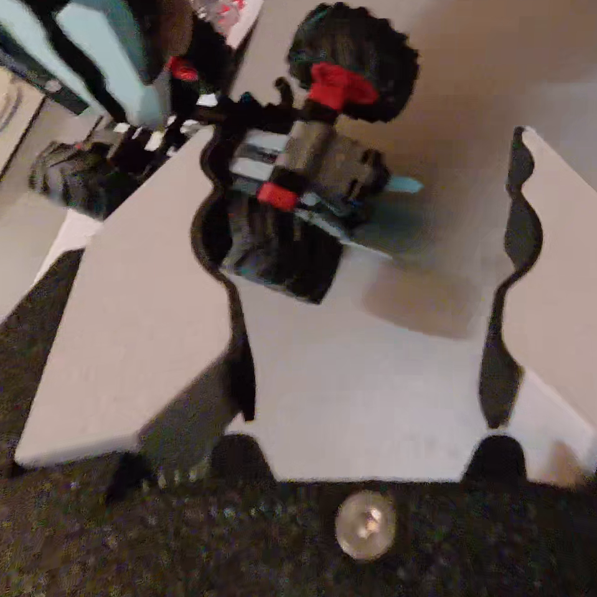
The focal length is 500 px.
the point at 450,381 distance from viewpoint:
22.7 cm
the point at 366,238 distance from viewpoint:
27.1 cm
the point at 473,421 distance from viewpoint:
21.8 cm
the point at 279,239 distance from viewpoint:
18.9 cm
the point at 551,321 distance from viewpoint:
7.4 cm
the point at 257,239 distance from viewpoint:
19.0 cm
